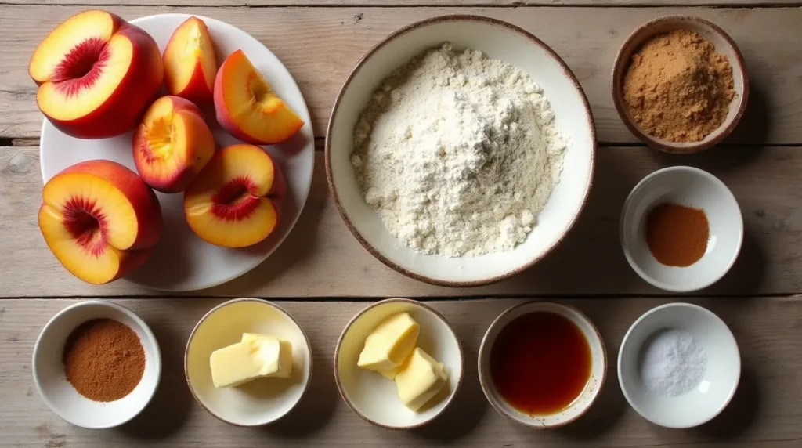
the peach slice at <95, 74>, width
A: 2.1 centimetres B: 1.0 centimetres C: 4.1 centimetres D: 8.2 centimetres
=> D: 8.2 centimetres
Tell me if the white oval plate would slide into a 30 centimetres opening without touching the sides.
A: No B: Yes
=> B: Yes
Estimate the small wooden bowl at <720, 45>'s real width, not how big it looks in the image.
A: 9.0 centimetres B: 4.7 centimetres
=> A: 9.0 centimetres
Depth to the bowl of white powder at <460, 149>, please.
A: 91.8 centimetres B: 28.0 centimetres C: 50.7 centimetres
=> C: 50.7 centimetres
